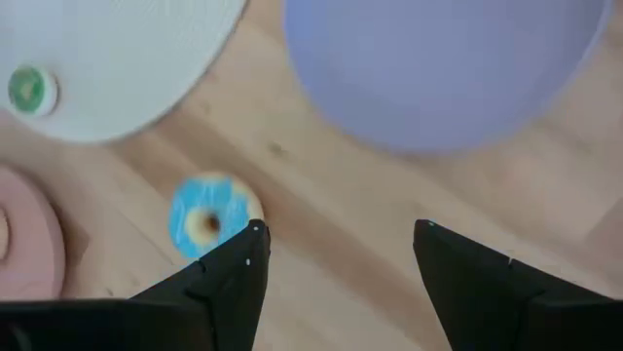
Question: Which way would a fan aimed from the mini blue sprinkled donut seen at <215, 208> at the mini green donut seen at <33, 88> push the air, right or left as seen by the camera?
Answer: left

Question: Tallying items from right to left across the image, does the mini green donut seen at <33, 88> get tallied before the mini blue sprinkled donut seen at <215, 208>?
Answer: no

